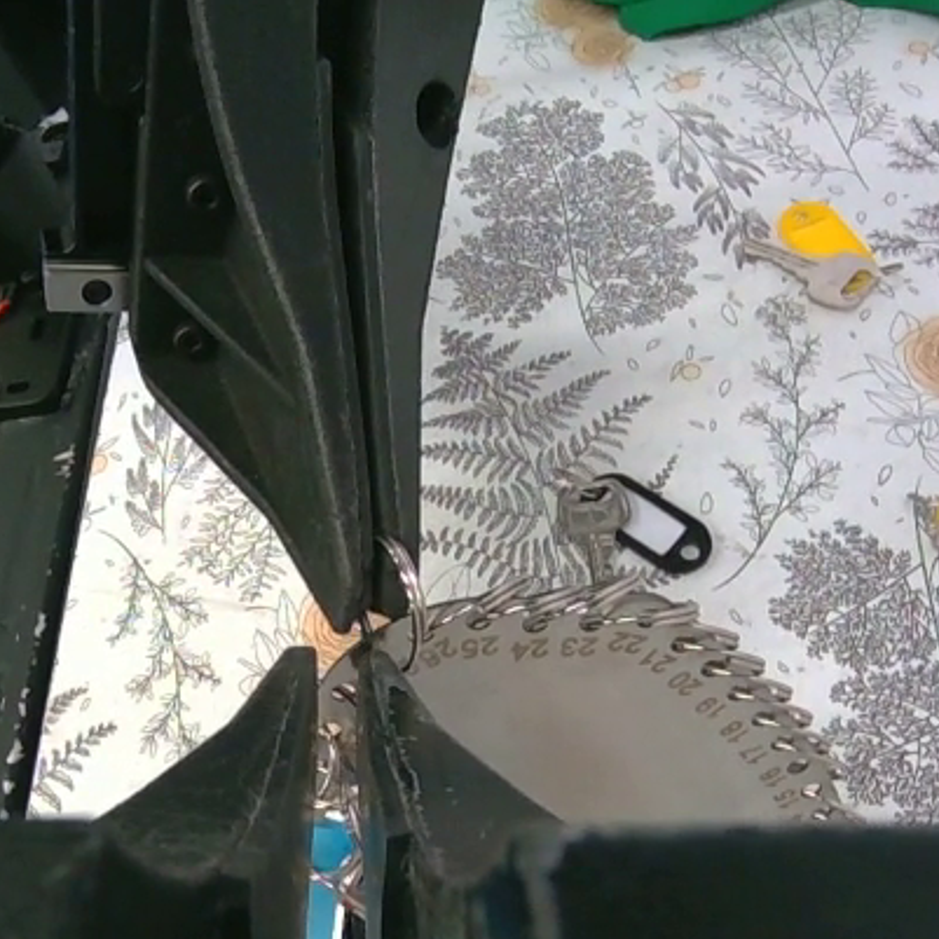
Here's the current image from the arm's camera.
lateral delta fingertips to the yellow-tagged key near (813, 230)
It's 0.189 m to the right.
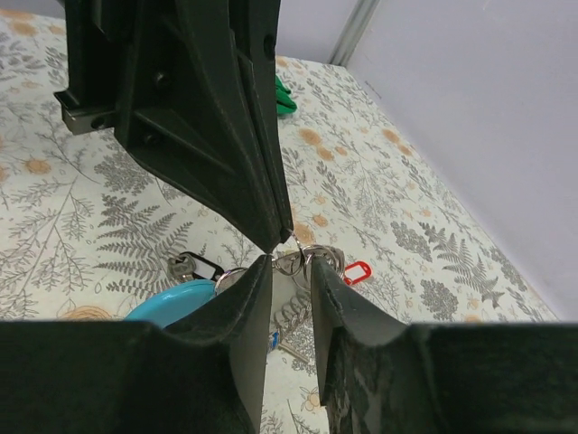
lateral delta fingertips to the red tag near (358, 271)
It's 0.077 m to the right.
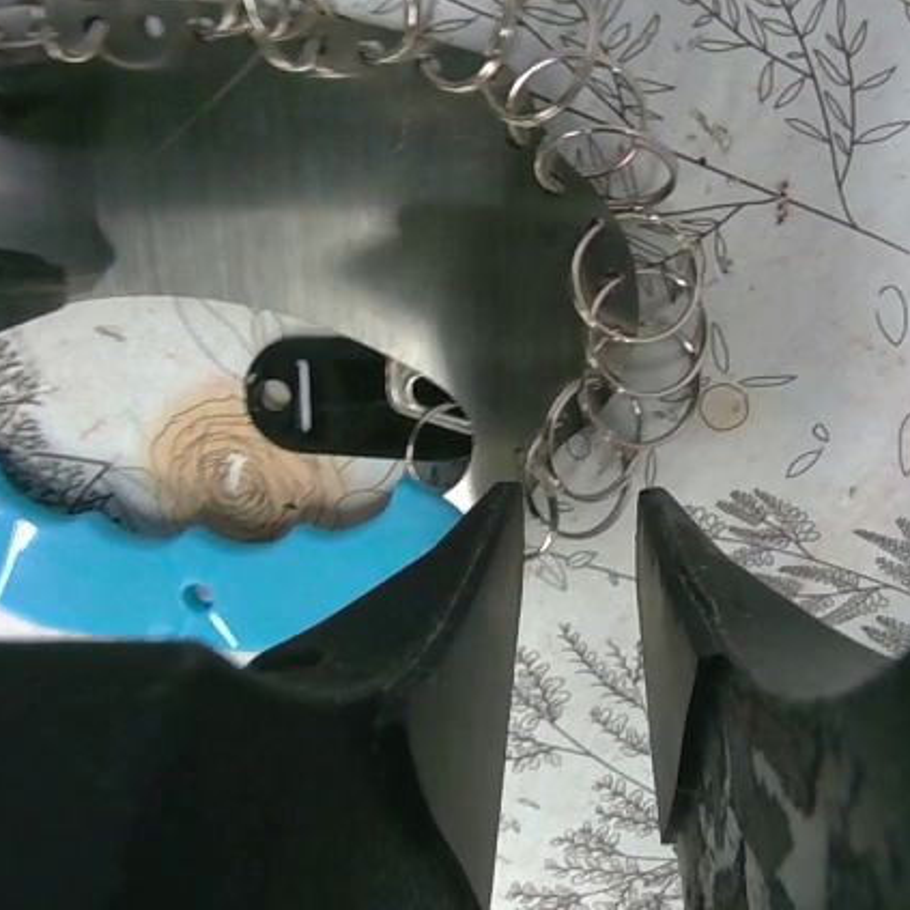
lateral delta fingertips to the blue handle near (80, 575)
It's 0.102 m to the left.
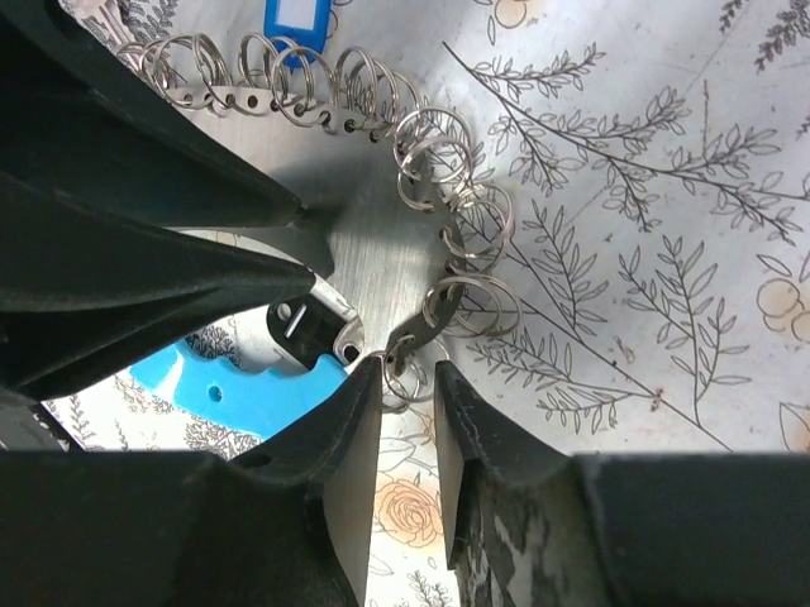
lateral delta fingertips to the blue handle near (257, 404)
It's 0.055 m to the left.
